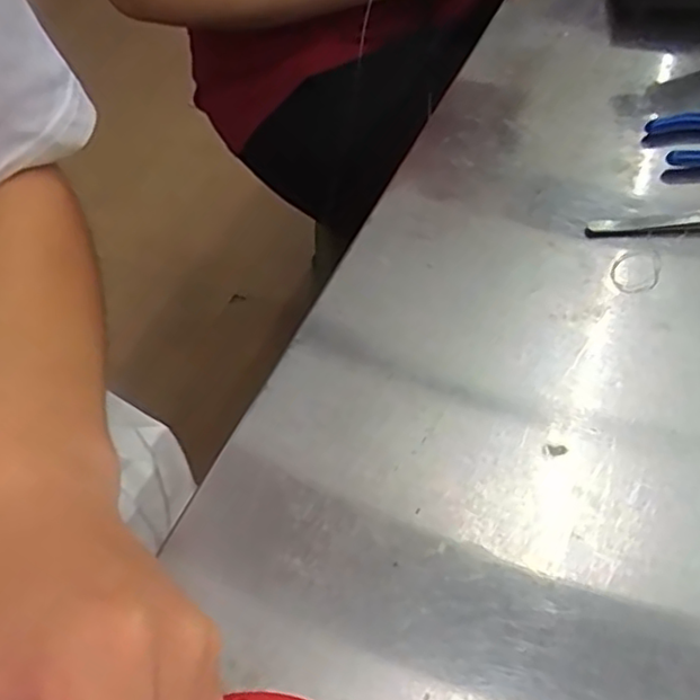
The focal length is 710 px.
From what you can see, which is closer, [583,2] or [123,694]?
[123,694]

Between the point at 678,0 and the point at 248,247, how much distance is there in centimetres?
103.1

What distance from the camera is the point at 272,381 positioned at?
1.163ft

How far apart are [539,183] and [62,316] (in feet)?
0.95

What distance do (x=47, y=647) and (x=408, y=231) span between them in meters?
0.30

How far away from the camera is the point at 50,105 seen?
34.1cm

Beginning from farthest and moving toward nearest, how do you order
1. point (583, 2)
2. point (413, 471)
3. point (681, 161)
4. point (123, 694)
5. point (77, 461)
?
point (583, 2)
point (681, 161)
point (413, 471)
point (77, 461)
point (123, 694)

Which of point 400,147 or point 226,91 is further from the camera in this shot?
point 226,91

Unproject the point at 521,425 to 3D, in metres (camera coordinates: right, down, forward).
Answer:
(0.080, 0.035, 0.327)

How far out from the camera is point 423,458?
0.32 metres

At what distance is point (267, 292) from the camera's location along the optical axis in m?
1.46

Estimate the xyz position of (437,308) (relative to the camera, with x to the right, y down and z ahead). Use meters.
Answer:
(0.048, -0.022, 0.382)

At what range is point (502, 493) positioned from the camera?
0.30m

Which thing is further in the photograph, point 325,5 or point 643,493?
point 325,5

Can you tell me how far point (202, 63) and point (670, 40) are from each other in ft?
1.67

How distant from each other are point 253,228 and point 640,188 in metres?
1.11

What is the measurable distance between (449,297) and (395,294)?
0.097 ft

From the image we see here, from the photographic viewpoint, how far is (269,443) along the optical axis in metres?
0.34

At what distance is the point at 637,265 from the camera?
387 millimetres

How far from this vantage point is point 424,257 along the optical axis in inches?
15.99

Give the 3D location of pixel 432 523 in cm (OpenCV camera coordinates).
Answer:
(3.6, 7.5, 30.3)

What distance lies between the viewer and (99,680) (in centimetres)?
17.1

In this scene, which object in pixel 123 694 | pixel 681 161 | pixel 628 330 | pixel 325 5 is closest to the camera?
pixel 123 694
